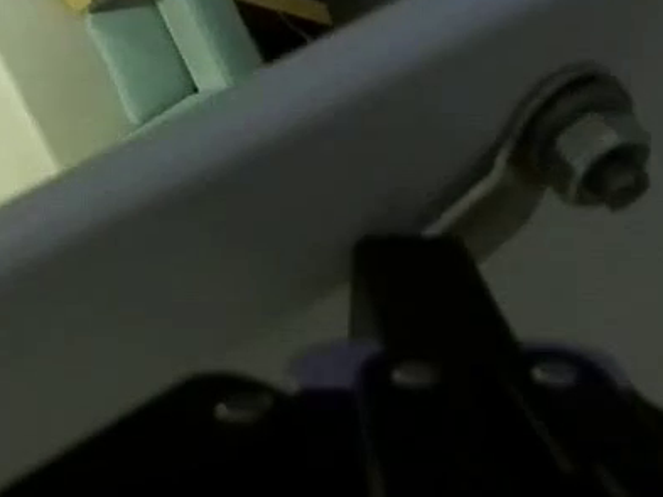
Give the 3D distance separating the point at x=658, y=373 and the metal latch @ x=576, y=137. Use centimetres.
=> 5.9 cm
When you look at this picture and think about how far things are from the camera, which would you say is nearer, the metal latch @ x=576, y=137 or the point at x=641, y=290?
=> the metal latch @ x=576, y=137
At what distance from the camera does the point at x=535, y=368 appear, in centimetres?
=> 13.3 cm
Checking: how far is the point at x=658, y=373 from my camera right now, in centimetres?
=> 20.9 cm
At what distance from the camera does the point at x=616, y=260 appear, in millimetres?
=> 192 mm
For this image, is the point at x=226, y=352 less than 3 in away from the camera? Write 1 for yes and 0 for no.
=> 0
